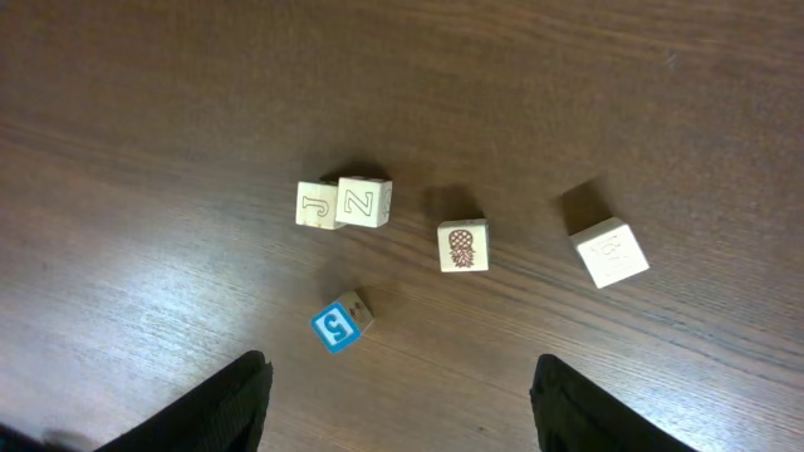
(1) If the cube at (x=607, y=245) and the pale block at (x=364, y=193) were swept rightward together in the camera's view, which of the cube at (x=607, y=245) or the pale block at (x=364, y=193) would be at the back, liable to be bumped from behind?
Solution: the pale block
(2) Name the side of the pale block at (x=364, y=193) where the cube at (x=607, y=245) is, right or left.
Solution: right
